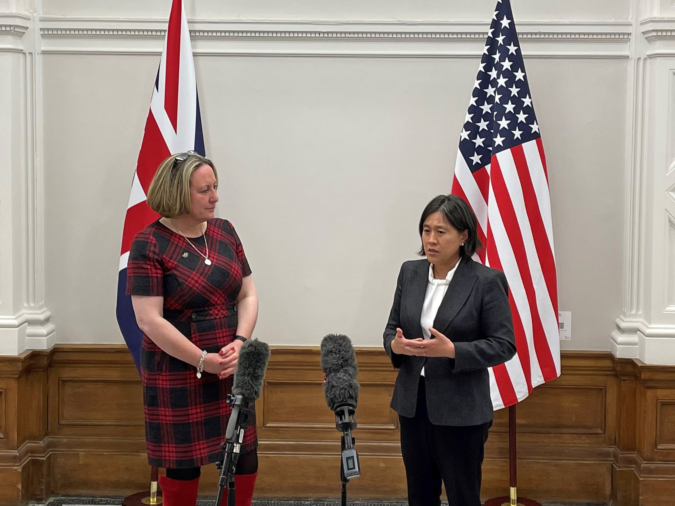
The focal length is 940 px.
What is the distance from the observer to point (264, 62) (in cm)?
492

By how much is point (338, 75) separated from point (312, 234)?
836 millimetres

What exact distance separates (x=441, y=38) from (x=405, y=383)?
2205 mm

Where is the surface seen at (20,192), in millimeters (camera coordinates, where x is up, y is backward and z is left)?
(308, -4745, 1618)

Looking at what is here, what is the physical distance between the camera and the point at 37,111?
16.0ft

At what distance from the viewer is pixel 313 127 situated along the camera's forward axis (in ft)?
16.2

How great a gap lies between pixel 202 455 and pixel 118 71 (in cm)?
232

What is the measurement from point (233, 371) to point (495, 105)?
2.00 m

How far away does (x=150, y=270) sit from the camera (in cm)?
341

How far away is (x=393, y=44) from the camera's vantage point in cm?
491

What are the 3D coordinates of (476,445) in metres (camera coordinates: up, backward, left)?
(-0.68, -3.33, -0.49)

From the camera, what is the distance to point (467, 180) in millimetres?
4601

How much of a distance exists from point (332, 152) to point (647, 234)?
5.41 feet

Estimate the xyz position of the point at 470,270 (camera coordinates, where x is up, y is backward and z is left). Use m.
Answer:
(-0.06, -3.38, -0.47)

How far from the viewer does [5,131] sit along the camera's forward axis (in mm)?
4684

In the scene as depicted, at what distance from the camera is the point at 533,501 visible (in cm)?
484

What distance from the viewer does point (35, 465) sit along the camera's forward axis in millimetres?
4877

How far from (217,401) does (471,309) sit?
1010 millimetres
